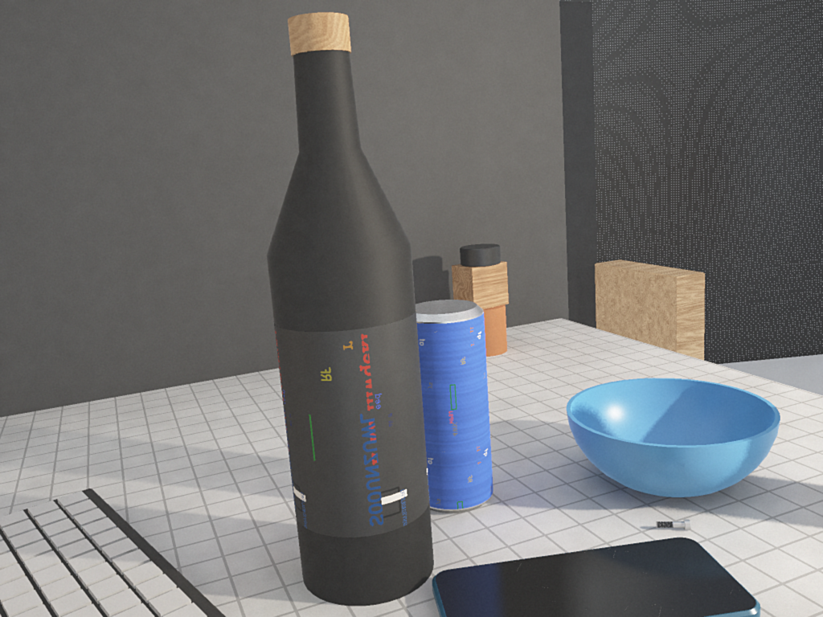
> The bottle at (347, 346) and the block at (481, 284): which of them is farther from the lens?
The block
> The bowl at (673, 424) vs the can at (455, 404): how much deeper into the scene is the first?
Around 3.6 inches
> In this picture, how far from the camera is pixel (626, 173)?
Around 122.7 inches
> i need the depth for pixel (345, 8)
Around 32.5 inches
